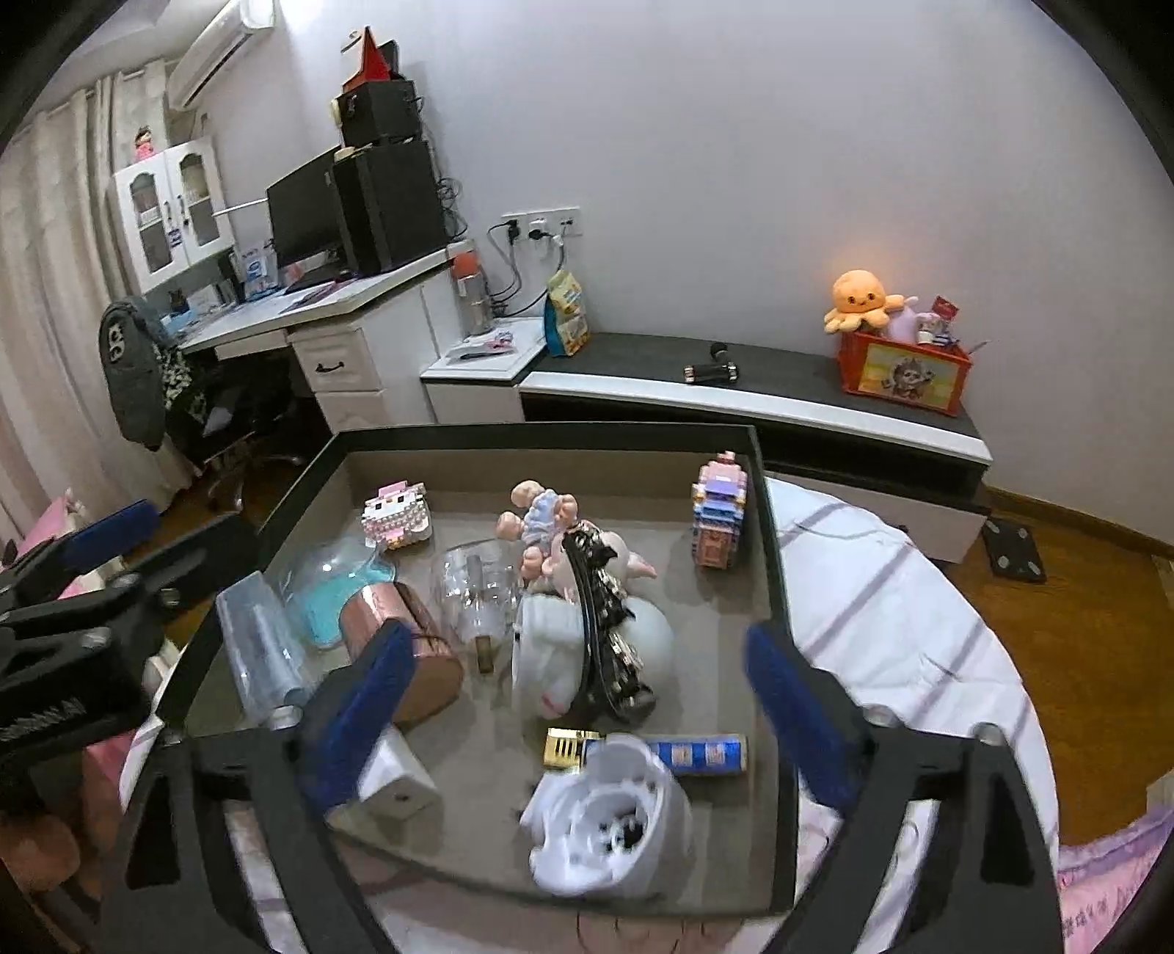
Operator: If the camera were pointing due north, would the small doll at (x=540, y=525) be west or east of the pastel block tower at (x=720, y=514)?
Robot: west
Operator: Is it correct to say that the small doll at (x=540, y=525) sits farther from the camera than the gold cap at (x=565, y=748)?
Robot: yes
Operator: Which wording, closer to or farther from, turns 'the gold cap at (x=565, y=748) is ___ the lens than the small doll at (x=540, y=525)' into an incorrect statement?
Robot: farther from
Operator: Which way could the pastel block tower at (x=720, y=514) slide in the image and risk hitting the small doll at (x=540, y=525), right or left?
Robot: left
